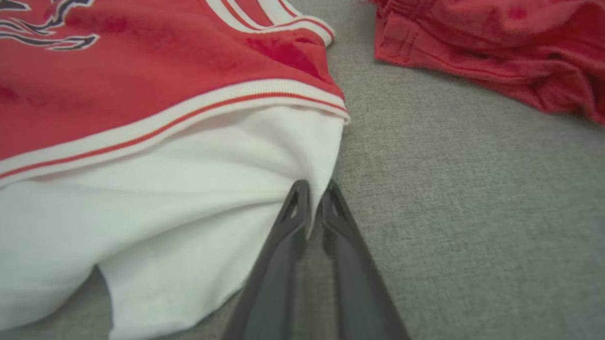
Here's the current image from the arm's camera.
Is it the white cloth at pixel (187, 187) or point (448, 35) that's closer to the camera?
Answer:
white cloth at pixel (187, 187)
Would you say point (431, 43) sits under 0.2 meters away from the camera?
Answer:
Yes
Please compare point (462, 80) and point (569, 300) and say which is nearer to the camera.
Answer:
point (569, 300)
Looking at this photo, is point (266, 2) or point (33, 105) farther from where the picture was taken?
Answer:
point (266, 2)
I'd like to know the distance between point (462, 80) and point (431, 43). Answer in m. Number only.
Answer:
0.029
How far does the camera sit from point (95, 242)? Answer in m. Number only.
Answer:
0.082
